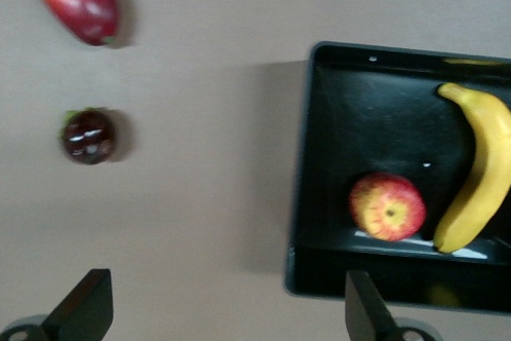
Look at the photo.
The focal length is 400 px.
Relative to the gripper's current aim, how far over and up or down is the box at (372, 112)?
right: 0.146 m and up: 0.070 m
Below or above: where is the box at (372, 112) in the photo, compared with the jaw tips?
above
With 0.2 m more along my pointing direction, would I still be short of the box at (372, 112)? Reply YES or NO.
YES
